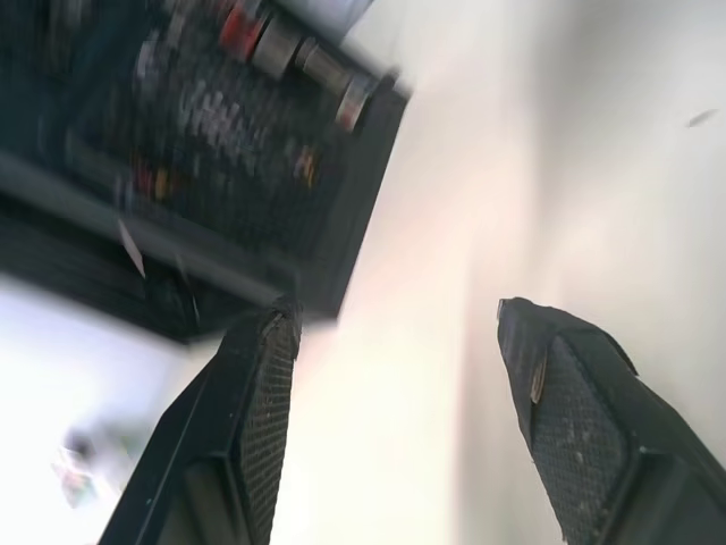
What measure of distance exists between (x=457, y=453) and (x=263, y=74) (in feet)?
0.76

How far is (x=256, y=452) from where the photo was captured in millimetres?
66

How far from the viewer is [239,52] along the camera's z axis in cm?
25.5

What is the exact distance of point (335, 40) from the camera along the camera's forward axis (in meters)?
0.29

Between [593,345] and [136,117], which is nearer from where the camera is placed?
[593,345]

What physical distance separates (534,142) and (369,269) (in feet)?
0.36

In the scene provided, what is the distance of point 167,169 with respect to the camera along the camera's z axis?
0.22 metres

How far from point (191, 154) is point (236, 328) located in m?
0.18

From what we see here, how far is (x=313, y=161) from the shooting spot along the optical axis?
0.27 metres

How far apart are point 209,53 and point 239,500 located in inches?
9.80

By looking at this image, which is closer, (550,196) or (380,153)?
(550,196)

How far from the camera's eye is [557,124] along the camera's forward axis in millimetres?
174

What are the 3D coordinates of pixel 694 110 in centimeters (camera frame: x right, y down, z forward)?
(9.7, -4.8, 12.8)

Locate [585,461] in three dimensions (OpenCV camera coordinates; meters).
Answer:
(0.032, 0.027, 0.064)

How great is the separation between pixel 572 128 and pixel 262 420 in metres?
0.16

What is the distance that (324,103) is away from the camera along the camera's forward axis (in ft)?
0.92

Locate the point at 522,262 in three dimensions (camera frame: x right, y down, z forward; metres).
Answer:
(0.055, -0.004, 0.155)

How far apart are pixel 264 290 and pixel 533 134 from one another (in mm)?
155

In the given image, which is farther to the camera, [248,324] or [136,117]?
[136,117]

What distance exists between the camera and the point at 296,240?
10.15 inches

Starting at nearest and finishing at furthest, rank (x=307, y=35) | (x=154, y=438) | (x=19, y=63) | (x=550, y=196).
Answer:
(x=154, y=438), (x=550, y=196), (x=19, y=63), (x=307, y=35)

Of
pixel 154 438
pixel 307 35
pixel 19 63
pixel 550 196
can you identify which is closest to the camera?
pixel 154 438

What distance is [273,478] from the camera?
0.07m
